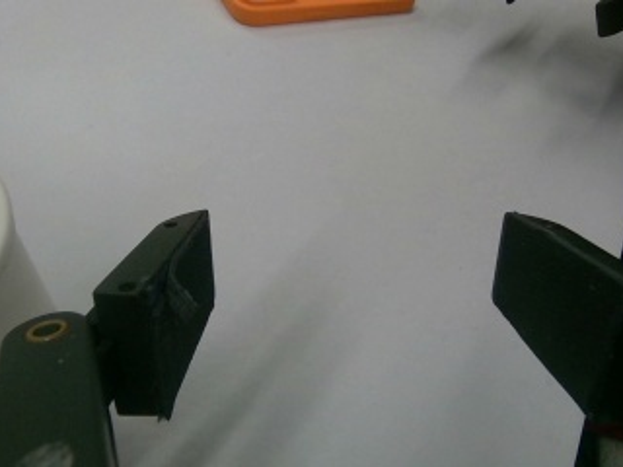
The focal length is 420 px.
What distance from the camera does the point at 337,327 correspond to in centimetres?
17.0

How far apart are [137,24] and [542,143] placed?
0.264 meters

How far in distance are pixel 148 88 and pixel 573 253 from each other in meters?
0.219

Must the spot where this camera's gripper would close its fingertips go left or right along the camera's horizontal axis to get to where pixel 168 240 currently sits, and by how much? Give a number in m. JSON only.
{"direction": "left", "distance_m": 0.039}

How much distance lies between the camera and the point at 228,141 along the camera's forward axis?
0.713 feet

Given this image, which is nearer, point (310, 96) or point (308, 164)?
point (308, 164)

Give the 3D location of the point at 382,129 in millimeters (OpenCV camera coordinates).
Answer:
(41, -61, 246)

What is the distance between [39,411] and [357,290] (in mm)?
140

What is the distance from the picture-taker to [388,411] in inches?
6.11

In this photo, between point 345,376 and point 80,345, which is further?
point 345,376

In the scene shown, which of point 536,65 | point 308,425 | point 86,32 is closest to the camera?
point 308,425

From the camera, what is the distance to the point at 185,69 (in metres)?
0.243

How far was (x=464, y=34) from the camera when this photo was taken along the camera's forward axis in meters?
0.327

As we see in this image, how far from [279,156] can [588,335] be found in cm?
16.8

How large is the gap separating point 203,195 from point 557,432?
0.579 feet

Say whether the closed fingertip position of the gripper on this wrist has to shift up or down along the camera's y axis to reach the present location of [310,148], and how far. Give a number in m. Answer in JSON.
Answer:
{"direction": "up", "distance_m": 0.053}

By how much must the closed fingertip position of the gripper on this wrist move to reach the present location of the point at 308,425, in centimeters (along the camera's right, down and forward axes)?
(-1.1, 5.9, 3.4)

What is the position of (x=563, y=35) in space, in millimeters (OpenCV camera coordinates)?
(213, -167, 354)

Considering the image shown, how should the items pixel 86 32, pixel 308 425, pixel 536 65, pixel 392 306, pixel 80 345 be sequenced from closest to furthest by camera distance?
pixel 80 345 → pixel 308 425 → pixel 392 306 → pixel 86 32 → pixel 536 65

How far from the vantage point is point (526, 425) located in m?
0.162

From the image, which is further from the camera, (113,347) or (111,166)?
(111,166)

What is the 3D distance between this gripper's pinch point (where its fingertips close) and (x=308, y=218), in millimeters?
87

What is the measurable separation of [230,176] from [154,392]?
0.142 meters

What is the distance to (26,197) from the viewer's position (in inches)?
6.96

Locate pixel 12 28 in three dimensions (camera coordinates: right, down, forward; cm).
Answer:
(-16.9, -11.6, 23.7)

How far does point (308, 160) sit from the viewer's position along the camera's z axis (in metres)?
0.220

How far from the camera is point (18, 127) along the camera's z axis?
0.647 feet
